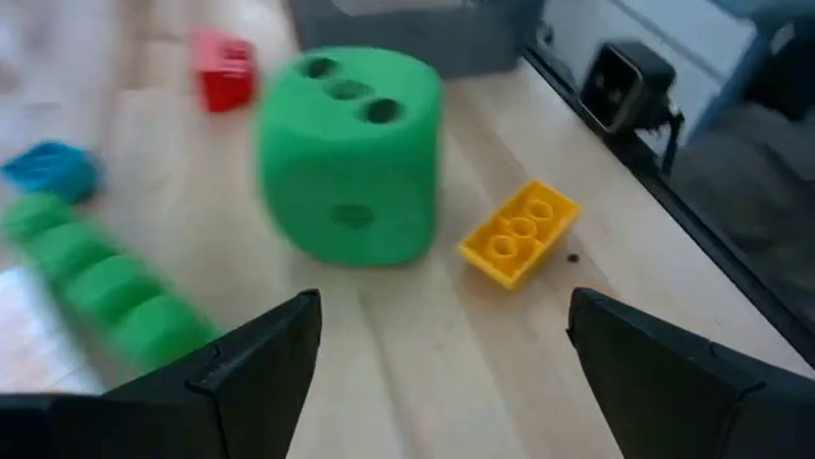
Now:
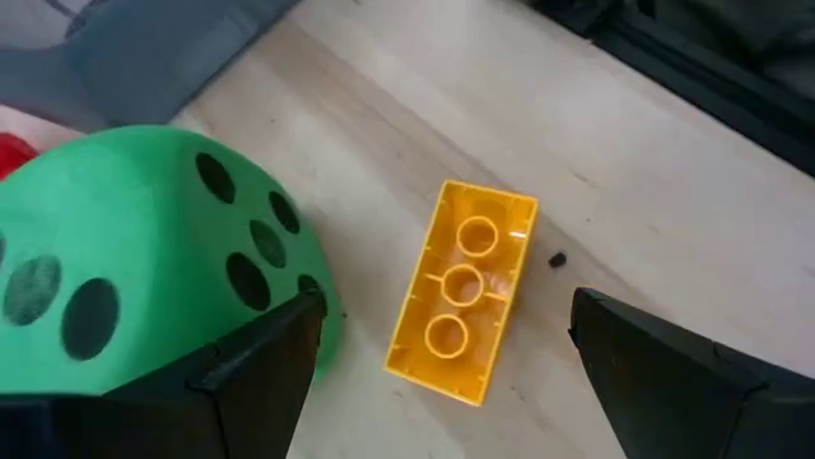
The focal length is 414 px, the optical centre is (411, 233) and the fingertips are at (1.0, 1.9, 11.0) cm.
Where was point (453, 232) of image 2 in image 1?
[526, 203]
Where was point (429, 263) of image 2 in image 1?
[506, 211]
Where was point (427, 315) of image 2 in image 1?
[494, 233]
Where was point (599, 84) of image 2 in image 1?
[627, 190]
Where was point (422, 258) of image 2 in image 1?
[503, 208]
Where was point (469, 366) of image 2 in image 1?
[511, 263]
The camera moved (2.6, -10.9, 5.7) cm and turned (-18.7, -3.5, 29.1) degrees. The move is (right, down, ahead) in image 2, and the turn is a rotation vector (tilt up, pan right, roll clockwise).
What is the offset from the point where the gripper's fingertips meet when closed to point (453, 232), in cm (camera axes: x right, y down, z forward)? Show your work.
In image 1: (526, 203)
Lens distortion: small
With the camera's turn undone = (526, 203) rotated by (18.7, 3.5, -29.1) degrees = (497, -6)
Disparity in y = -6 - 232 = -238 px
Pixels from centre = -6 - 233 = -239 px
Depth = (focal length · move down - pixels from centre · move ahead) / disparity = (414 · (-10.9) - (-239) · 5.7) / (-238) = (-4512.6 - (-1362.3)) / (-238) = -3150.3 / (-238) = 13.2 cm
Right of the camera = (x - centre x) · depth / focal length = (453 - 411) · 13.2 / 414 = 1.3 cm
Down from the camera = (y - centre y) · depth / focal length = (232 - 233) · 13.2 / 414 = 0.0 cm
Offset = (right, down, depth) - fingertips = (1.3, 0.0, 13.2) - (1.0, 1.9, 11.0) = (0.3, -1.9, 2.2) cm
Would the fingertips close on that exact spot? no
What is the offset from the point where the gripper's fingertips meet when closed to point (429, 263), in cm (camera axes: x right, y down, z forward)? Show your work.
In image 1: (506, 211)
Lens distortion: small
With the camera's turn undone = (506, 211) rotated by (18.7, 3.5, -29.1) degrees = (481, 15)
Disparity in y = 15 - 263 = -248 px
Pixels from centre = 15 - 233 = -218 px
Depth = (focal length · move down - pixels from centre · move ahead) / disparity = (414 · (-10.9) - (-218) · 5.7) / (-248) = (-4512.6 - (-1242.6)) / (-248) = -3270 / (-248) = 13.2 cm
Right of the camera = (x - centre x) · depth / focal length = (429 - 411) · 13.2 / 414 = 0.6 cm
Down from the camera = (y - centre y) · depth / focal length = (263 - 233) · 13.2 / 414 = 1.0 cm
Offset = (right, down, depth) - fingertips = (0.6, 1.0, 13.2) - (1.0, 1.9, 11.0) = (-0.4, -0.9, 2.2) cm
Would the fingertips close on that exact spot? no
